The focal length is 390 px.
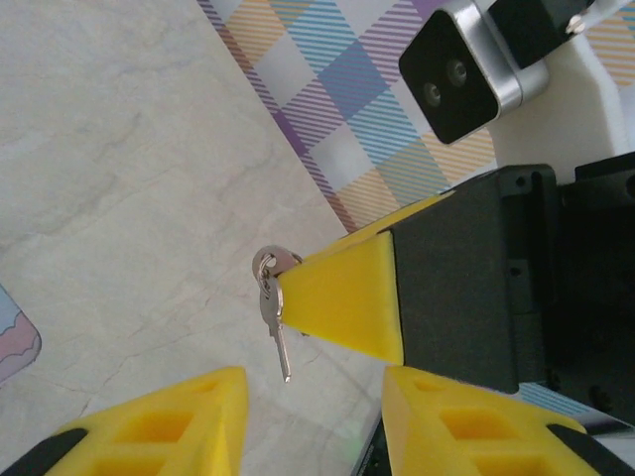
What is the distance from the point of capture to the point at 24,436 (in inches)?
9.69

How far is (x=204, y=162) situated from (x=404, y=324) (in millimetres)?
422

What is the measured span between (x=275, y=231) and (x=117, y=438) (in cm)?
45.2

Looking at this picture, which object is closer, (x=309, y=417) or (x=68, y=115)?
(x=68, y=115)

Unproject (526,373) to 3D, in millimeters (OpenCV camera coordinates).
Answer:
(59, 37, 106)

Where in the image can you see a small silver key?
[275,327]

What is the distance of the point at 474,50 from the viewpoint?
12.4cm

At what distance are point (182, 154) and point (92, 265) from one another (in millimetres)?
179

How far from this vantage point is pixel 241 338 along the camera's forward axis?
1.311 ft

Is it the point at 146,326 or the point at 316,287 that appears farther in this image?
the point at 146,326

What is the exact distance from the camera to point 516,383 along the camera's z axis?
0.328 ft

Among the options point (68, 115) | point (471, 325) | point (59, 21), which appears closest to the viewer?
point (471, 325)

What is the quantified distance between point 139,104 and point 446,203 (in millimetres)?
430

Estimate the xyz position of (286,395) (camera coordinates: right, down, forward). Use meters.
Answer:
(-0.027, 0.164, 0.409)

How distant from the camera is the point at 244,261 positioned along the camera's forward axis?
0.450 meters

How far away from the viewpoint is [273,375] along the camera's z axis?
1.341ft

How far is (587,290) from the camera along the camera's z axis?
103mm

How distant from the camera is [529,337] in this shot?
0.354 feet
